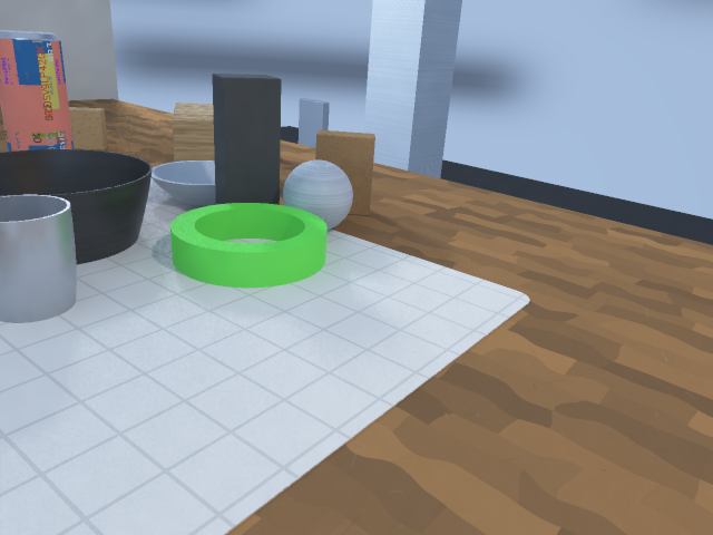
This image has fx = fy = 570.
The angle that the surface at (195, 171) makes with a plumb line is 41°.
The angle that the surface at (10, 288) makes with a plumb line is 4°.
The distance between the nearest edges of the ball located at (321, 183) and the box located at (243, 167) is 0.4 cm.
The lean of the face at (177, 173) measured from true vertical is 41°.
